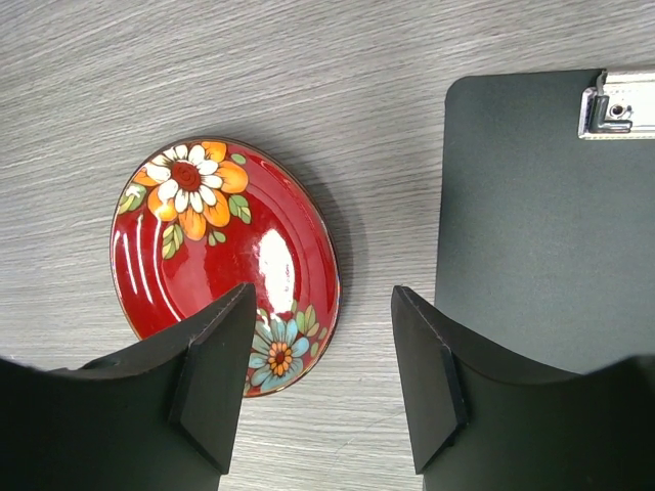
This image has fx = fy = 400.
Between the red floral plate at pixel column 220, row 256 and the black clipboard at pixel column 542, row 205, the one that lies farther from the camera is the red floral plate.
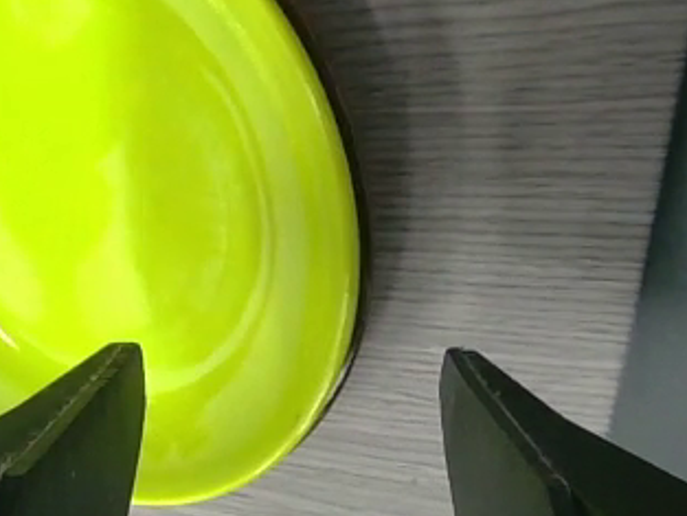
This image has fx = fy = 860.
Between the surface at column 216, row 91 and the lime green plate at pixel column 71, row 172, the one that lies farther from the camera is the lime green plate at pixel column 71, row 172.
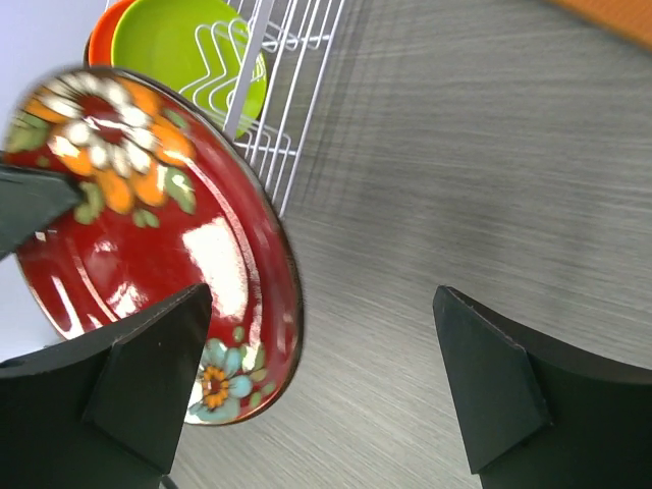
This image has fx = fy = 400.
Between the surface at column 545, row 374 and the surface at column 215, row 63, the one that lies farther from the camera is the surface at column 215, row 63.
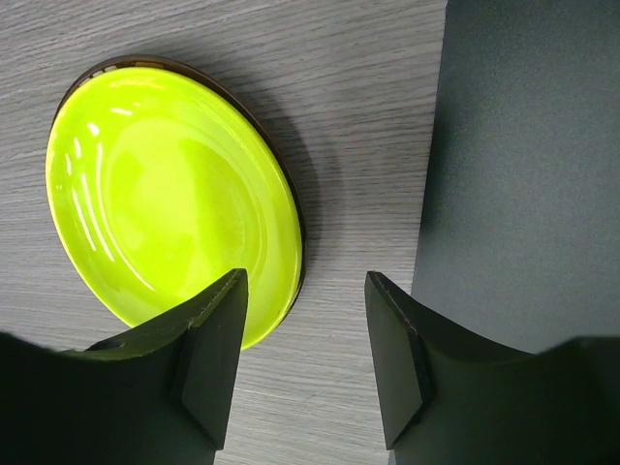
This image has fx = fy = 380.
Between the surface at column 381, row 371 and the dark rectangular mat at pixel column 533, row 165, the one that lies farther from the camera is the dark rectangular mat at pixel column 533, row 165.
